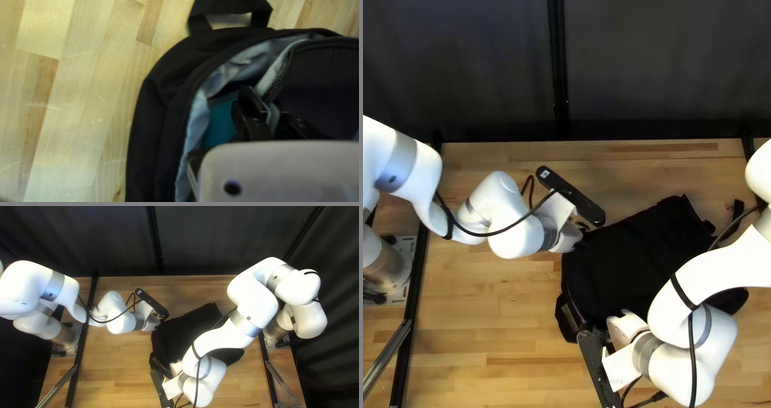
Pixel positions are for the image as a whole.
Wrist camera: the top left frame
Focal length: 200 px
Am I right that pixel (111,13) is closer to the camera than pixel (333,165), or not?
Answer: no
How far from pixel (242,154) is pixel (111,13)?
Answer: 16 cm
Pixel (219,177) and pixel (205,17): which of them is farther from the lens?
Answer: pixel (205,17)
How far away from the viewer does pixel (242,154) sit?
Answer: 8 cm
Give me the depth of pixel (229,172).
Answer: 7 cm
